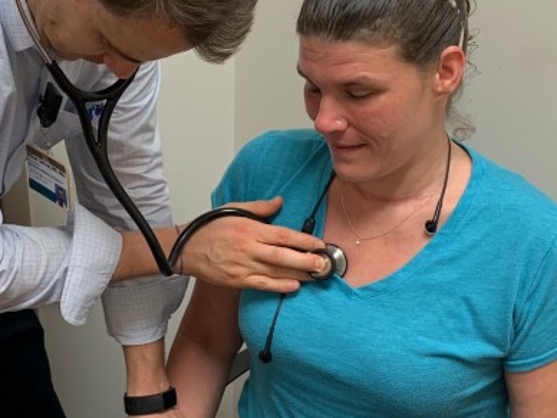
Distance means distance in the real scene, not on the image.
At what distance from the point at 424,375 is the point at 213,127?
1.00 meters

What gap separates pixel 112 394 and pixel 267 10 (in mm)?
964

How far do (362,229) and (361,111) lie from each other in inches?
7.8

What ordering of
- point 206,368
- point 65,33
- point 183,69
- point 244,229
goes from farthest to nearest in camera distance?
1. point 183,69
2. point 206,368
3. point 244,229
4. point 65,33

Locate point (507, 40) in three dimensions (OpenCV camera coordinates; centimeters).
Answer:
(38, -28, 146)

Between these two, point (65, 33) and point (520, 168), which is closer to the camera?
point (65, 33)

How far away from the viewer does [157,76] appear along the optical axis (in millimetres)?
1375

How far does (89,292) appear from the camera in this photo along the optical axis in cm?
120

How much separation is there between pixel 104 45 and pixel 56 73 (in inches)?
4.1

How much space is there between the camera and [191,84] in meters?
1.89

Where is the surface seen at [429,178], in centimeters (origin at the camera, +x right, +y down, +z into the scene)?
(21, -4, 121)

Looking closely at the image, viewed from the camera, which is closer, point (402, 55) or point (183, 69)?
point (402, 55)

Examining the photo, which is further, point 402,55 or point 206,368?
point 206,368

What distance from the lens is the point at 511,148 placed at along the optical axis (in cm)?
152

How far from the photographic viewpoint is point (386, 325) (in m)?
1.16

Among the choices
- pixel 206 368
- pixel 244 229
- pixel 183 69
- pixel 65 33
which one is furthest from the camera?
pixel 183 69

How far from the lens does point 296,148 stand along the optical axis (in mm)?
1335

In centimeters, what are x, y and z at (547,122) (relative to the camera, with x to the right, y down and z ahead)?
(44, -14, 146)

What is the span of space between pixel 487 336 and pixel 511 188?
8.0 inches

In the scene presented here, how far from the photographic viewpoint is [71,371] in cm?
197

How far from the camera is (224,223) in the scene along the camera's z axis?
1226 millimetres

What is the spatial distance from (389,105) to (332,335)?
1.03 feet

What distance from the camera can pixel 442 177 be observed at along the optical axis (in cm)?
121
